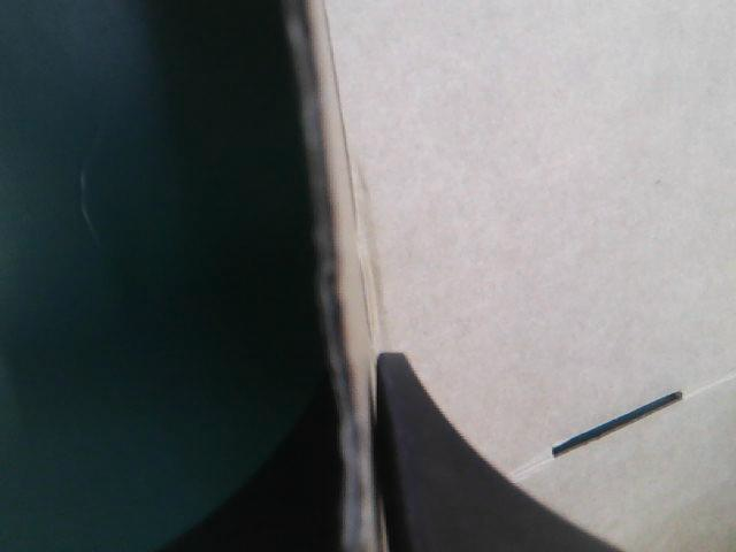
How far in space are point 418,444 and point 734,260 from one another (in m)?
0.19

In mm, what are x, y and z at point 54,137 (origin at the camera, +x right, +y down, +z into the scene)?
(-68, -24, 127)

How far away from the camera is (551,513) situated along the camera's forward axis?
0.07m

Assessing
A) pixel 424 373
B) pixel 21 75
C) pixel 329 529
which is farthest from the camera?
pixel 424 373

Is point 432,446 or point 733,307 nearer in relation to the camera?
point 432,446

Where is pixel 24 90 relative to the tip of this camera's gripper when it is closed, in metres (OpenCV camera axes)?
(-0.074, -0.065, 0.003)

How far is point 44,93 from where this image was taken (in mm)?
125

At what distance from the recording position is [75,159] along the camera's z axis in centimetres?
12.9

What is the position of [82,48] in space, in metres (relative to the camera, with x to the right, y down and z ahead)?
(-0.061, -0.043, 0.125)

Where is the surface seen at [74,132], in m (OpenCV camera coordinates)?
(-0.065, -0.026, 0.128)

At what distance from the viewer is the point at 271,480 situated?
7.3 cm

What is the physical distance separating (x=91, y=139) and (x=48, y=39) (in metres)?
0.02

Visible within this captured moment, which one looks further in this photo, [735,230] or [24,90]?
[735,230]

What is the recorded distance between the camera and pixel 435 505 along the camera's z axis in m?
0.07

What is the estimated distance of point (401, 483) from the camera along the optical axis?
72mm

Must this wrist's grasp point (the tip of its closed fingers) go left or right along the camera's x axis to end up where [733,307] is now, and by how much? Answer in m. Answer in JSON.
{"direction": "right", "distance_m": 0.141}

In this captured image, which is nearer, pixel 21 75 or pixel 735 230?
pixel 21 75

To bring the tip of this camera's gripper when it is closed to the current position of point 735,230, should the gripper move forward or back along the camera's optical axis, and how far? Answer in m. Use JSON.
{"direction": "forward", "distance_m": 0.093}

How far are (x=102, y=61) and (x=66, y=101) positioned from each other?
12mm

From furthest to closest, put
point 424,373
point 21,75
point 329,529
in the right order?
point 424,373 → point 21,75 → point 329,529

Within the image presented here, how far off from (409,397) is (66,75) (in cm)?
10.1

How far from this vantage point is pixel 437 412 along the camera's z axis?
91 mm

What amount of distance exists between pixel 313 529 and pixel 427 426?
30mm

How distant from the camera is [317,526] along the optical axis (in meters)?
0.06

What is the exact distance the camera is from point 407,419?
8.9 cm

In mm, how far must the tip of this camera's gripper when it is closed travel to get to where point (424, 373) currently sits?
61
